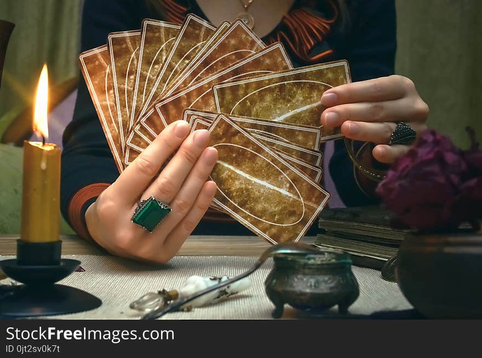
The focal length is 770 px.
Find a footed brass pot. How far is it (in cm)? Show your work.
Pixel: (311, 282)
Opposite edges: (264, 283), (355, 280)
Span in pixels = √((355 - 264)² + (283 - 280)²) = 91 px
True span ≈ 6.9 cm
Depth = focal length · true span / span in pixels = 770 · 6.9 / 91 = 58.4 cm
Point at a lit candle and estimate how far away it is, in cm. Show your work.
Pixel: (40, 176)
Opposite edges: (40, 240), (45, 64)
Span in pixels = √((45 - 40)² + (240 - 64)²) = 176 px
True span ≈ 13.7 cm
Depth = focal length · true span / span in pixels = 770 · 13.7 / 176 = 59.9 cm
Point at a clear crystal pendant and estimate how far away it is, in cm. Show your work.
Pixel: (153, 300)
Opposite edges: (130, 307), (177, 293)
Span in pixels = √((177 - 130)² + (307 - 293)²) = 49 px
True span ≈ 3.9 cm
Depth = focal length · true span / span in pixels = 770 · 3.9 / 49 = 61.3 cm
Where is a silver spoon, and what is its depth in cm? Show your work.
Pixel: (249, 272)
Opposite edges: (142, 318), (310, 245)
Span in pixels = √((310 - 142)² + (318 - 245)²) = 183 px
True span ≈ 14.5 cm
Depth = focal length · true span / span in pixels = 770 · 14.5 / 183 = 61.0 cm
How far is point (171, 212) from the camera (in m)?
0.812
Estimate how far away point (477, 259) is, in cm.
54.8
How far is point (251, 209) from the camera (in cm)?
84.5
